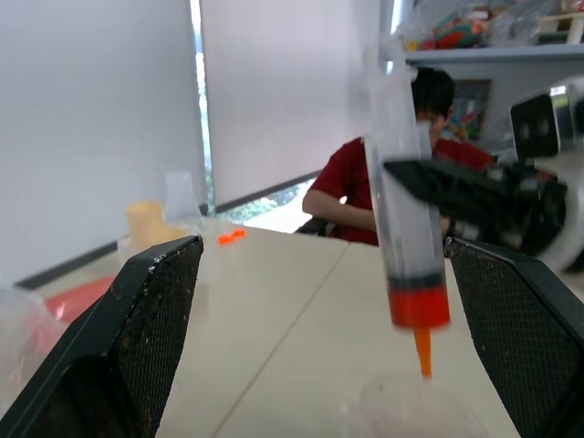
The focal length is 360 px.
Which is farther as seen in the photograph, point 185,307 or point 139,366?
point 185,307

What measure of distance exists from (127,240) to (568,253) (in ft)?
1.833

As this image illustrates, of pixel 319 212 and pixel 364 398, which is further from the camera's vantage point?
pixel 319 212

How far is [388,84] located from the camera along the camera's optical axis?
7.96 inches

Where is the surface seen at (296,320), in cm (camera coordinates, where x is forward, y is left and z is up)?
(47.5, -0.5, -13.1)

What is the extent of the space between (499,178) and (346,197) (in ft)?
3.290

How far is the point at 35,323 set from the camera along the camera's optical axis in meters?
0.372

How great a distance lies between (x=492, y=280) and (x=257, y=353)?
0.375m

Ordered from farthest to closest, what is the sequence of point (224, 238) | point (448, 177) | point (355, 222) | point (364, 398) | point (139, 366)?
point (355, 222)
point (224, 238)
point (364, 398)
point (448, 177)
point (139, 366)

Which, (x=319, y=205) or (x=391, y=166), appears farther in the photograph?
(x=319, y=205)

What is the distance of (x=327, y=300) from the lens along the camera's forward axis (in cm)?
51.8

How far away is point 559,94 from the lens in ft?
0.627

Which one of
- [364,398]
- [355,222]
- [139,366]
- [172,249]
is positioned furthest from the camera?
[355,222]

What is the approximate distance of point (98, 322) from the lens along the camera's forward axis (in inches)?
2.40

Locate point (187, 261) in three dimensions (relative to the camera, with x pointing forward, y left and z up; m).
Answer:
(0.089, 0.026, -0.010)

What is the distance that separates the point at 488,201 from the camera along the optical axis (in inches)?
7.42

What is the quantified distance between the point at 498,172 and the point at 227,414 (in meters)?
0.309

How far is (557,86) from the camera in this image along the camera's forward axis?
0.196m

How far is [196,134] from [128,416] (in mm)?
1006

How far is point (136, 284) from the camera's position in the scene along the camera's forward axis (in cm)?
6.8

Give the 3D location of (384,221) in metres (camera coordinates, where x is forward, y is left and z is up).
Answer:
(0.198, -0.051, 0.000)

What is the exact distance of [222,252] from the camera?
0.665m

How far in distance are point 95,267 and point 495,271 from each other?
0.641 m
